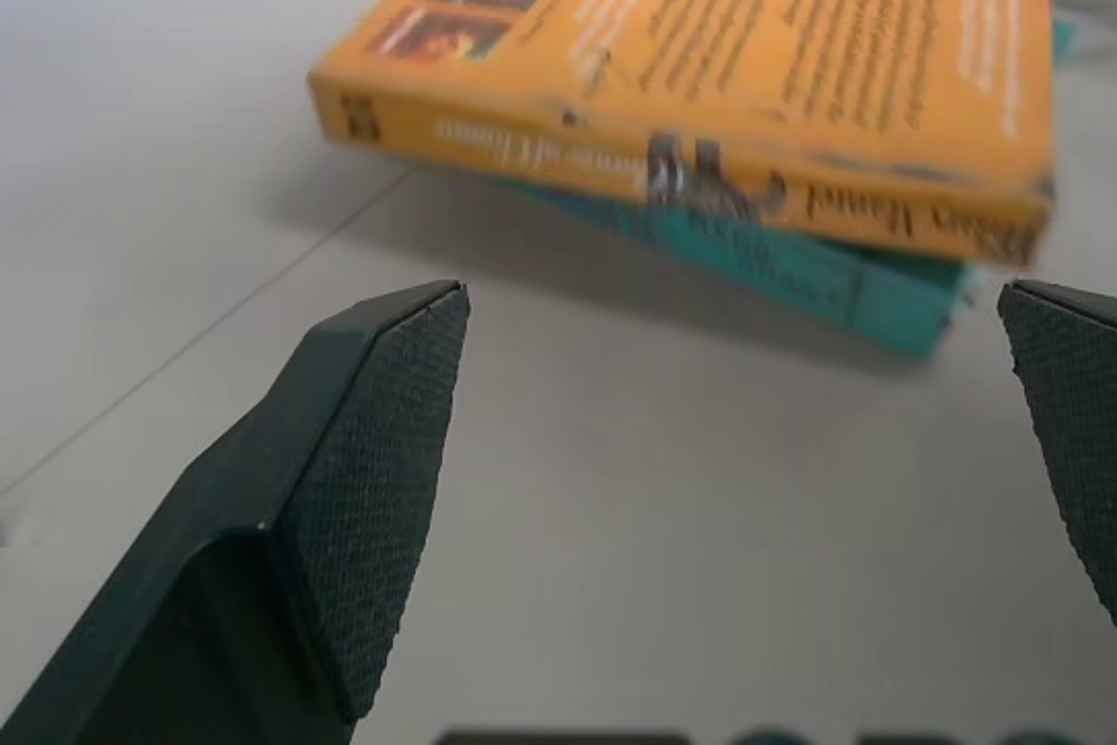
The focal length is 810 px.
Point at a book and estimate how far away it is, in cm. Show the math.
Location: (827, 77)
Opposite edges: (364, 22), (1051, 108)
Size in the image = √((1051 - 364)² + (108 - 22)²) = 692 px
Actual size ≈ 22.7 cm
Distance from the camera = focal length · actual size / size in the image = 810 · 22.7 / 692 = 26.6 cm
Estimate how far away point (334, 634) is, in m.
0.06
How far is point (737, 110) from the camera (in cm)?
24.0
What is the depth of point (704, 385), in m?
0.24
